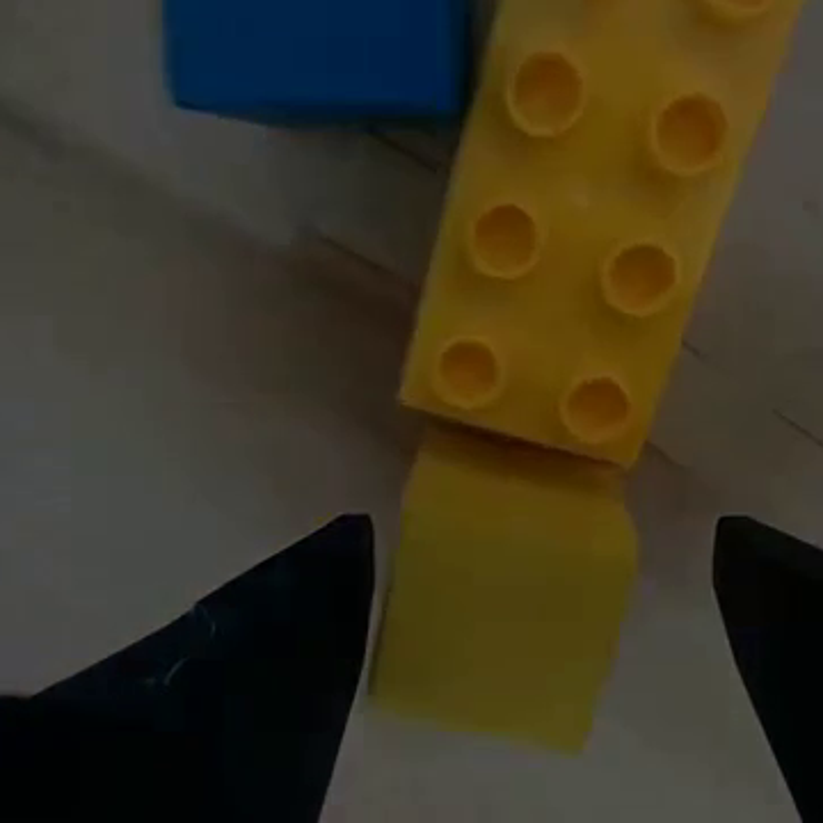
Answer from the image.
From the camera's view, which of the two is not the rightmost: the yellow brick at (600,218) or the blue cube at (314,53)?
the blue cube
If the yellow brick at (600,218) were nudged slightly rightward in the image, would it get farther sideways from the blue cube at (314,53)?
yes
